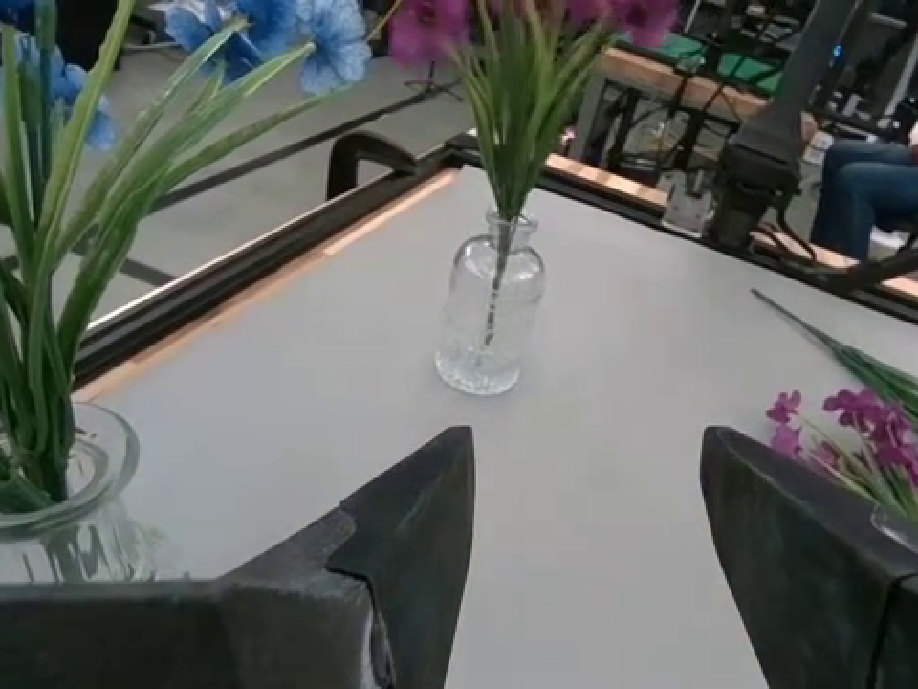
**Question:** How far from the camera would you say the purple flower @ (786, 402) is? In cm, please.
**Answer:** 51.0

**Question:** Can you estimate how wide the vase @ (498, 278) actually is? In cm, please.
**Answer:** 6.0

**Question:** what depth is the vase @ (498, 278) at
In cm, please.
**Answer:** 40.6

